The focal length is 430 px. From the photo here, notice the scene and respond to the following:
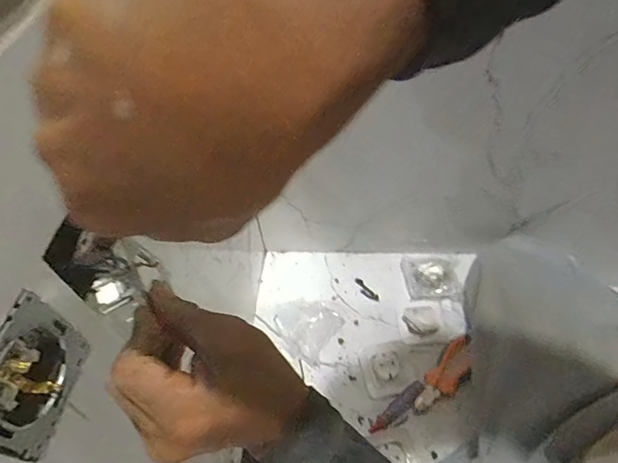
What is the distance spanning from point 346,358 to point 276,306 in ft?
0.523

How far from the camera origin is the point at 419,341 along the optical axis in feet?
2.391

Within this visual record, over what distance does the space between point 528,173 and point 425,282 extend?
25.0 cm

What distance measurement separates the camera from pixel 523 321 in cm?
60.4

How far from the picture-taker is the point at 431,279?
77.3 centimetres

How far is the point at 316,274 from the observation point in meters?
0.834

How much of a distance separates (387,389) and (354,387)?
5.3 cm

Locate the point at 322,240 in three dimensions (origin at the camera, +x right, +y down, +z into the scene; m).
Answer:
(0.028, 0.017, 0.865)

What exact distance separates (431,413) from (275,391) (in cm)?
46.7

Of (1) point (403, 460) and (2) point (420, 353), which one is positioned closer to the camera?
(1) point (403, 460)

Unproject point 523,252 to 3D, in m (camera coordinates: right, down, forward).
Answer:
(0.329, 0.033, 0.662)

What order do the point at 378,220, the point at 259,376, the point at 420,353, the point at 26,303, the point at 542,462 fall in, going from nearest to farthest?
the point at 26,303
the point at 259,376
the point at 542,462
the point at 420,353
the point at 378,220

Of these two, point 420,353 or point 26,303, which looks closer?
point 26,303

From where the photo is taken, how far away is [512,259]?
0.658 metres

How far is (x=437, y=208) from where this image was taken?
778 mm

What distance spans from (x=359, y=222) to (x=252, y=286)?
0.783 ft

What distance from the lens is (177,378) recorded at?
0.229 metres

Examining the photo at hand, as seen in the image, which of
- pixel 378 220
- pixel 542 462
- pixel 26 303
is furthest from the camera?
pixel 378 220

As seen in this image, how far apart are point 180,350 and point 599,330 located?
0.531 meters

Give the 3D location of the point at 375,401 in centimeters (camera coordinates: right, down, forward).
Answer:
(10.4, 26.7, 67.7)

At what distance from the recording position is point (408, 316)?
2.403ft

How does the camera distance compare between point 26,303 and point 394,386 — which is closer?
point 26,303

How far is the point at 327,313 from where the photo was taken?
0.772 meters
